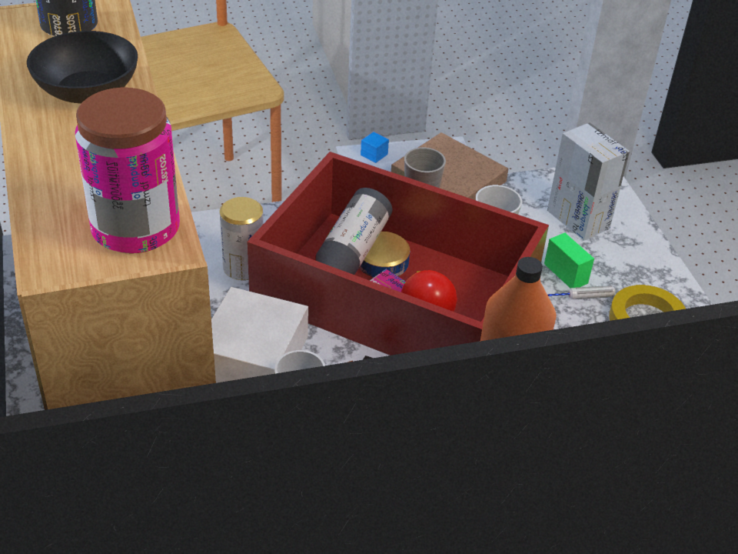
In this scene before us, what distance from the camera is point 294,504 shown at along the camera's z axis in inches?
45.05

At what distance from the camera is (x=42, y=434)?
3.203ft

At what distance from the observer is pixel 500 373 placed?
42.70 inches

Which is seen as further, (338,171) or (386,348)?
(338,171)

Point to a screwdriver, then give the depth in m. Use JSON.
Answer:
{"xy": [589, 292], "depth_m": 1.711}

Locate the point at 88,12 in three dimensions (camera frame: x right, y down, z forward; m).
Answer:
(-0.326, -0.307, 1.267)

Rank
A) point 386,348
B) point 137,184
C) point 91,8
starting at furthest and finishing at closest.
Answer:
point 386,348
point 91,8
point 137,184

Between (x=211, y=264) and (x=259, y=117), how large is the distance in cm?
181.3

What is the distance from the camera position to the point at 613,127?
3132 millimetres

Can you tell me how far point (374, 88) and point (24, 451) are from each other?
2.455 meters

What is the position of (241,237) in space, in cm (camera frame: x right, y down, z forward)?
(-19.4, -6.0, 165.3)

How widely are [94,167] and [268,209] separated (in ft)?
3.005

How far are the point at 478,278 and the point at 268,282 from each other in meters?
0.343

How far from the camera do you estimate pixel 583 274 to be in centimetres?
172.5

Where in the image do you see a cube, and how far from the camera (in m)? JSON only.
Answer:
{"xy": [374, 147], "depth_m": 1.940}

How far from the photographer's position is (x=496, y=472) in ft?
3.939

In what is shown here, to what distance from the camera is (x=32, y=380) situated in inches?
60.84

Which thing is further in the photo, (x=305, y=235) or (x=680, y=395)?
(x=305, y=235)

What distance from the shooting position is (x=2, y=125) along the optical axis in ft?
3.754
